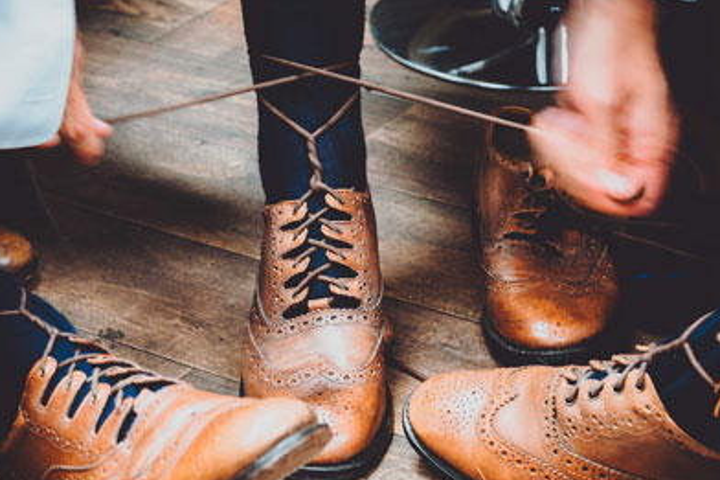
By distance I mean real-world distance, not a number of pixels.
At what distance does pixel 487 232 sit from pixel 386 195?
0.75ft

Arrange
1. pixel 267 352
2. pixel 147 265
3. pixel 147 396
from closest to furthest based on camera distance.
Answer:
pixel 147 396
pixel 267 352
pixel 147 265

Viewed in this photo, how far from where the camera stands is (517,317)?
36.1 inches

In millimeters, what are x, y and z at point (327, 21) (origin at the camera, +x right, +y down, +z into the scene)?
(-31, -209, 887)

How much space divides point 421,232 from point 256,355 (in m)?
0.34

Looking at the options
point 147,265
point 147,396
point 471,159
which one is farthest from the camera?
point 471,159

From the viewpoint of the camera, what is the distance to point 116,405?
0.71 metres

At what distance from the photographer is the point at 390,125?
134cm

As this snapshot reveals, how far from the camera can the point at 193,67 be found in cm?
148

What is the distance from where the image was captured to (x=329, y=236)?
0.88 metres

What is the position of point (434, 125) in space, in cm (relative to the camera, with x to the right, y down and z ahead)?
(11, -17, 135)

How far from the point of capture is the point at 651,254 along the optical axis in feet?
3.46

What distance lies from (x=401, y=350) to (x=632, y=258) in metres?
0.30

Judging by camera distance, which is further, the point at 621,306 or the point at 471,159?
the point at 471,159

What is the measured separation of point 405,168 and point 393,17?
16.9 inches

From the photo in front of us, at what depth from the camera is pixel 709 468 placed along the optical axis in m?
0.72

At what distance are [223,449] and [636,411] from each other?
33cm

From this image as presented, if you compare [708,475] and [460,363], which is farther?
[460,363]

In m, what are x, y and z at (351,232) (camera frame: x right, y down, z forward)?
(-0.01, -0.01, 0.89)

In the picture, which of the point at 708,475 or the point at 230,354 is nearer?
the point at 708,475

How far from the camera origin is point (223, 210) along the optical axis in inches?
45.9

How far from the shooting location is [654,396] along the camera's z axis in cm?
73

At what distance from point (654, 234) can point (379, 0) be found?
2.51 ft
